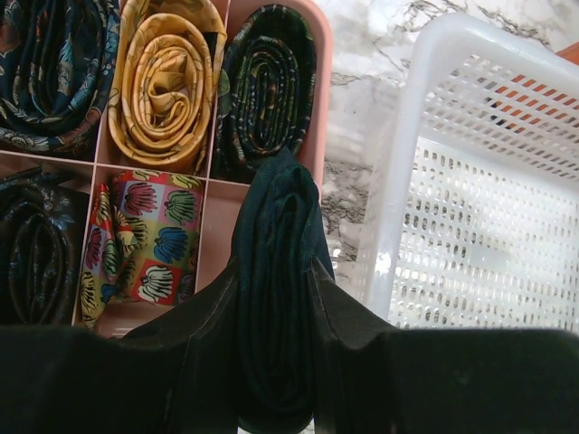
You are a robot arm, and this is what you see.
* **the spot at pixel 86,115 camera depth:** 183 mm.
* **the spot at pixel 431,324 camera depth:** 319 mm.
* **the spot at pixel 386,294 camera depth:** 193 mm.
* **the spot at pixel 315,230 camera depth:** 143 mm.
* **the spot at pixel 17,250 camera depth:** 190 mm.
